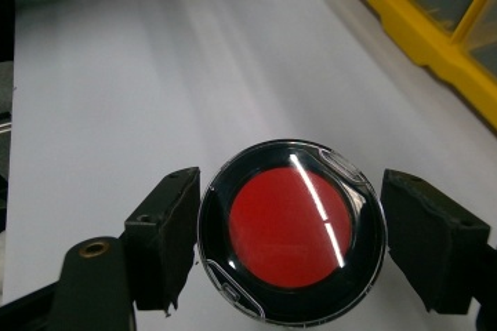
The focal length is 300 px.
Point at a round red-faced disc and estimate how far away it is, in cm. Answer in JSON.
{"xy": [290, 229], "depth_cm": 8.2}
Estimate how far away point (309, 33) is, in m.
0.258
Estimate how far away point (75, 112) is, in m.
0.222
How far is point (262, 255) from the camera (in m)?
0.079
